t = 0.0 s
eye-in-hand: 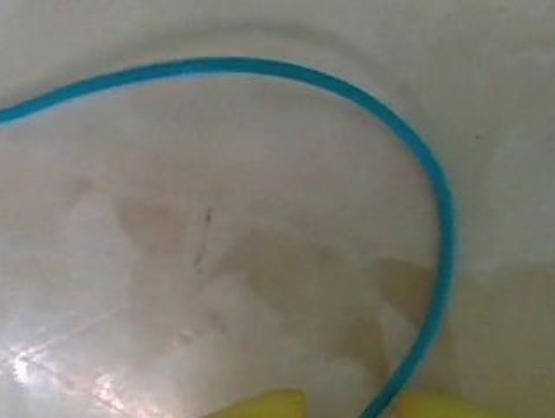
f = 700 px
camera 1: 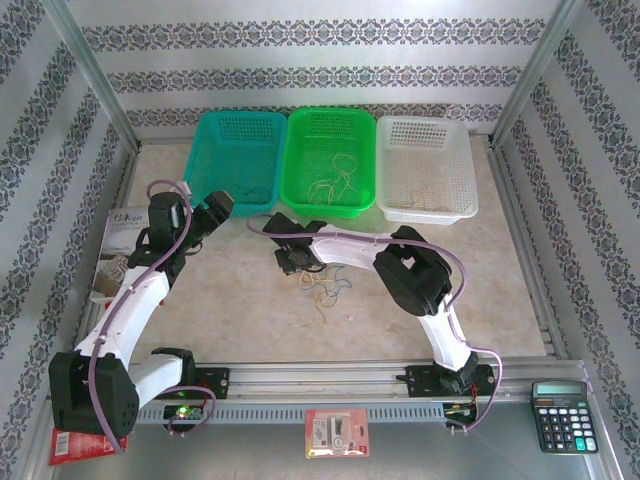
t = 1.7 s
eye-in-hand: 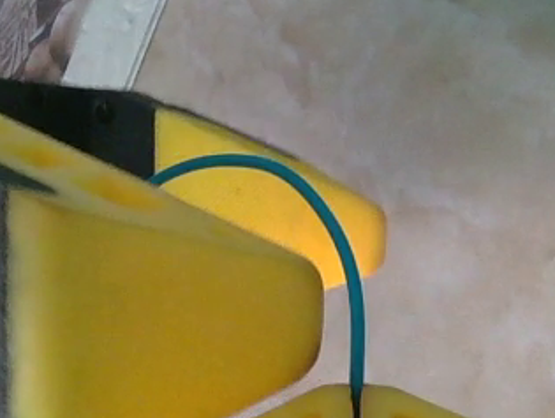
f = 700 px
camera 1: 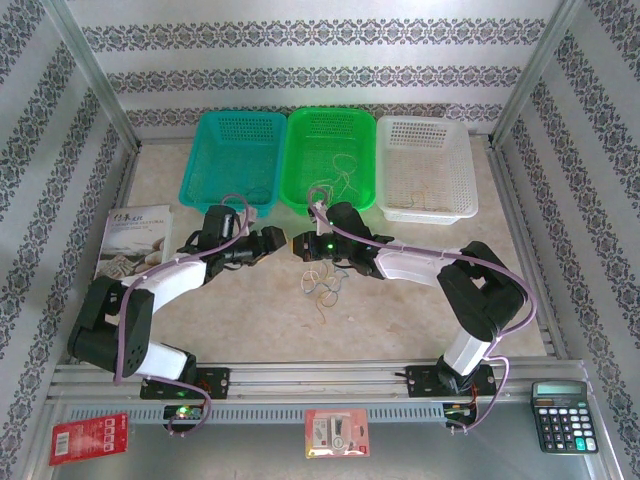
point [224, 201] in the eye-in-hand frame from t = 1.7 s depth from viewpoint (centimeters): 16.4
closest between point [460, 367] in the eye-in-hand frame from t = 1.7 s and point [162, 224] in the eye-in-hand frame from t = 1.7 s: point [162, 224] in the eye-in-hand frame from t = 1.7 s
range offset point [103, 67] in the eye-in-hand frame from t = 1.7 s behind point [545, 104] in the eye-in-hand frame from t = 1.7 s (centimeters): 20.1
